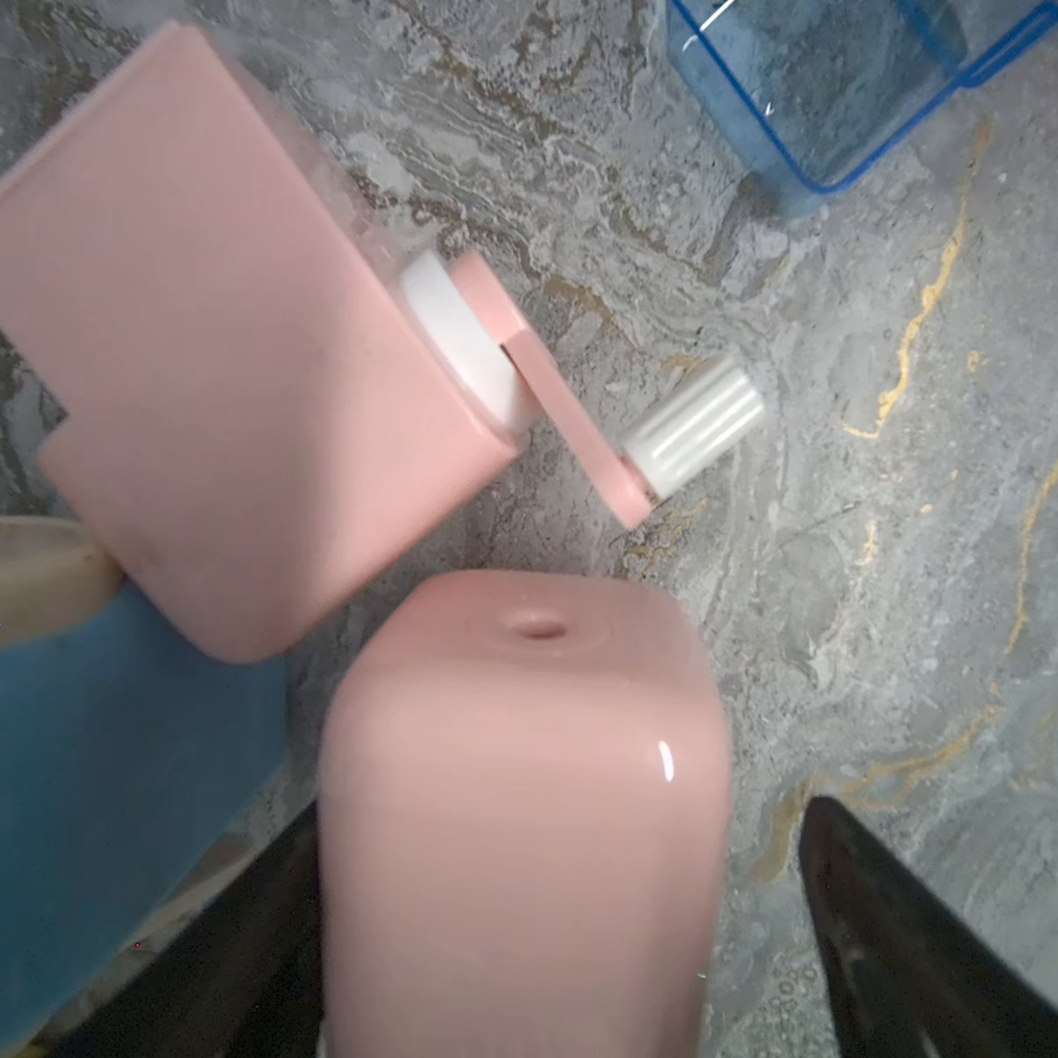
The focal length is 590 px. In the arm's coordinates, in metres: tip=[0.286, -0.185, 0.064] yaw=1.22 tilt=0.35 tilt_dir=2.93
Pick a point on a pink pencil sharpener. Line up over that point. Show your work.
Pink pencil sharpener: at (523, 778)
Going straight down, the gripper lands at: (580, 835)
Error right in the picture ≈ -0.005 m
Error up in the picture ≈ 0.023 m
Picture right, in the arm's axes = (cos(yaw), sin(yaw)) = (cos(1.22), sin(1.22)) = (0.344, 0.939)
Picture up, in the arm's axes = (-sin(yaw), cos(yaw)) = (-0.939, 0.344)
Move = error right · picture right + error up · picture up = -0.005 · (0.344, 0.939) + 0.023 · (-0.939, 0.344) = (-0.023, 0.003) m
Goal = tip + move = (0.286, -0.185) + (-0.023, 0.003) = (0.263, -0.182) m
Distance to move = √((-0.023)² + 0.003²) = 0.023 m
Lined up already (within 0.02 m)? 0.023 ≥ 0.02, so no
